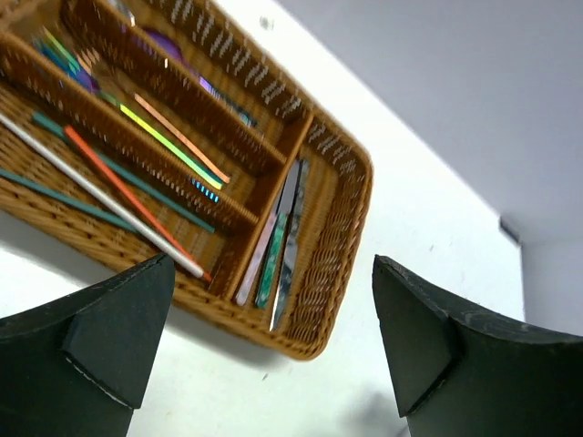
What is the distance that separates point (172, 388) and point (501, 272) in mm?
770

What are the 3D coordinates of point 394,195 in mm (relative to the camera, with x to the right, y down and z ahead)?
(190, -46, 618)

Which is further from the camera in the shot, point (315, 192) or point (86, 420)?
point (315, 192)

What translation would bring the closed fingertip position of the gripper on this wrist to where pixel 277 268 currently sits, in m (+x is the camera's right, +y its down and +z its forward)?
(-0.003, 0.037, 0.271)

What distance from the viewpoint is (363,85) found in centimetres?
63.4

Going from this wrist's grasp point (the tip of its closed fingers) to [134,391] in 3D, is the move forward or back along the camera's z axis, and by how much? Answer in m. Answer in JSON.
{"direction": "back", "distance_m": 0.038}

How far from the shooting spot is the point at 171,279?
0.148 m

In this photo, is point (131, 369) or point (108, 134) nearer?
point (131, 369)

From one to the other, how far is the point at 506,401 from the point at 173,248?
317mm

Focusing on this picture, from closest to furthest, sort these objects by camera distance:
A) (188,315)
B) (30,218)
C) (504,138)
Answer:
(30,218)
(188,315)
(504,138)

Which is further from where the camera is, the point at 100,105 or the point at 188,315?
the point at 188,315

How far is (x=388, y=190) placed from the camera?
2.001 feet

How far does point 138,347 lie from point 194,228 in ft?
0.873

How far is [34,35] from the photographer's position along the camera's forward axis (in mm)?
302

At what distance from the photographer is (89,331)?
3.44 inches

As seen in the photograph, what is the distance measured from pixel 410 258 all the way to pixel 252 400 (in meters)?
0.359

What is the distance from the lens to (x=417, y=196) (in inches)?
26.06

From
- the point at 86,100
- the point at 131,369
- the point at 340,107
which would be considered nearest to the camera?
the point at 131,369

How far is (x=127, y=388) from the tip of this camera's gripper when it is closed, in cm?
6.9

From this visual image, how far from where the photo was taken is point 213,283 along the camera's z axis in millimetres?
359

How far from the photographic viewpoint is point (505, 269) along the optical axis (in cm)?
82.5

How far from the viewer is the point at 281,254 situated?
429 millimetres

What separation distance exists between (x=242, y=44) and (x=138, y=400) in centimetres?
38.9

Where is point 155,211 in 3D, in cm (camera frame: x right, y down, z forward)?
(-12.7, -1.0, 35.2)

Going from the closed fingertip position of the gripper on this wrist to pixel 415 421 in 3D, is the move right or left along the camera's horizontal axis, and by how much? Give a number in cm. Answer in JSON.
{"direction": "right", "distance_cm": 4.2}

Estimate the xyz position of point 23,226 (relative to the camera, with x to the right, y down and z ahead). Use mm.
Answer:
(-213, 3, 288)

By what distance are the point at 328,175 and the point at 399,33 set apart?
0.251 meters
